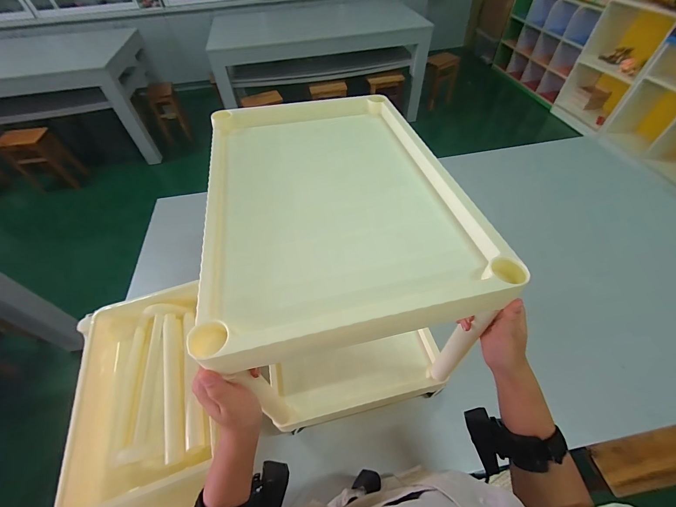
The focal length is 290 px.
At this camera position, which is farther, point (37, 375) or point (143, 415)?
point (37, 375)

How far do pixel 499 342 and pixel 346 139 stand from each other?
1.360 feet

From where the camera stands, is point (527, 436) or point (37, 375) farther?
point (37, 375)

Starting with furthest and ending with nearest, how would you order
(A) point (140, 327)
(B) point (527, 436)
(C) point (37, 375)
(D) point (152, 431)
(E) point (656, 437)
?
(C) point (37, 375), (E) point (656, 437), (A) point (140, 327), (D) point (152, 431), (B) point (527, 436)

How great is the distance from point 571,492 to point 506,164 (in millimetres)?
963

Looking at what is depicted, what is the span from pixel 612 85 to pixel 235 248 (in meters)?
2.827

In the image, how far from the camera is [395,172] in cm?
46.3

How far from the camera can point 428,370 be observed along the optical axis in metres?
0.555

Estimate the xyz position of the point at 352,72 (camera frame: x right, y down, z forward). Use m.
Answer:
(0.123, -1.570, 2.516)

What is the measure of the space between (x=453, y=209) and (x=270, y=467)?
0.395 meters

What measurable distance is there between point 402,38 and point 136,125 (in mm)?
2135

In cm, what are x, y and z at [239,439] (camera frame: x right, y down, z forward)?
(-10.5, 19.9, 30.9)

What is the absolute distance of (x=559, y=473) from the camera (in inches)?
12.41

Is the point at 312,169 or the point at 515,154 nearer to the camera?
the point at 312,169

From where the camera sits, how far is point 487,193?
112.9cm

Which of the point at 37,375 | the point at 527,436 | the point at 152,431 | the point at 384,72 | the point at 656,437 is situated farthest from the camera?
the point at 384,72

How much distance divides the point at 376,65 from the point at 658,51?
1.768 m

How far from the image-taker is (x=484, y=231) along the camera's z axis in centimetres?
33.2

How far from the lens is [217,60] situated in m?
2.001

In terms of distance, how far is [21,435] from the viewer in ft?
4.494

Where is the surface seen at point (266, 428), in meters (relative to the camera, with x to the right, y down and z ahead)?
(-0.144, 0.352, 0.585)

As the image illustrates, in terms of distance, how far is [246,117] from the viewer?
54.5cm

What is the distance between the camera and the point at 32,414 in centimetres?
143.9
